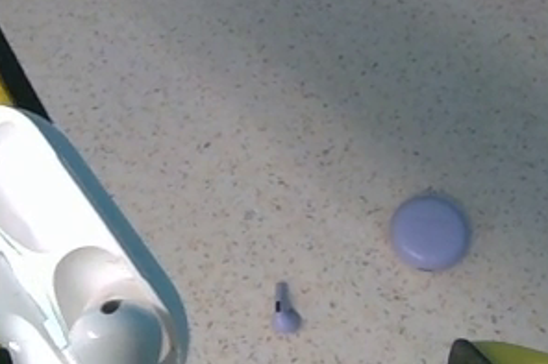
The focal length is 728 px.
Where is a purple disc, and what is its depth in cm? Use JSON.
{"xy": [430, 229], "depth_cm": 45.8}
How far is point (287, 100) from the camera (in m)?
0.543
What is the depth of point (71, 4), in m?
0.619
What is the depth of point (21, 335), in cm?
12.0
